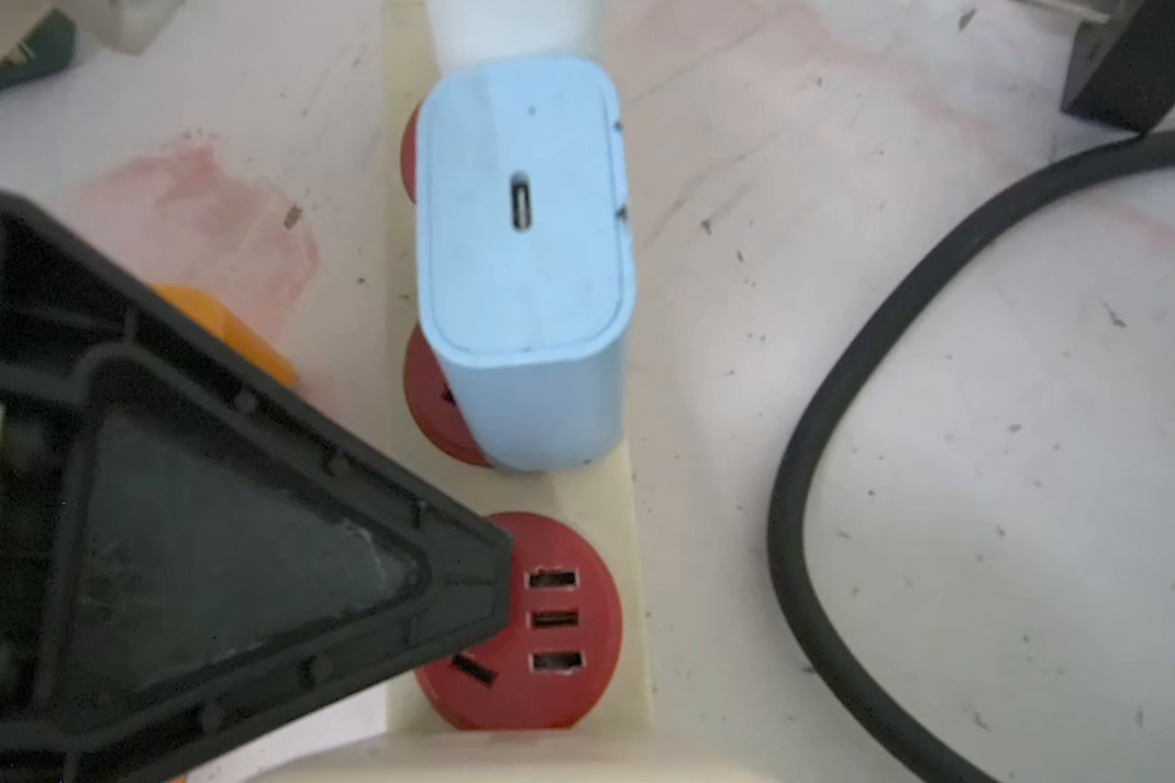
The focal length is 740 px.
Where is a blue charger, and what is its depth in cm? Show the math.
Location: (519, 147)
Opposite edges: (418, 273), (632, 257)
Span in pixels = sqrt((632 - 418)^2 + (273 - 257)^2) = 215 px
True span ≈ 3.3 cm
Depth = focal length * true span / span in pixels = 740 * 3.3 / 215 = 11.4 cm
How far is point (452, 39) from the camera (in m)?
0.134
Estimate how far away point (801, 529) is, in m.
0.148
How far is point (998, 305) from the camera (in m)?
0.158
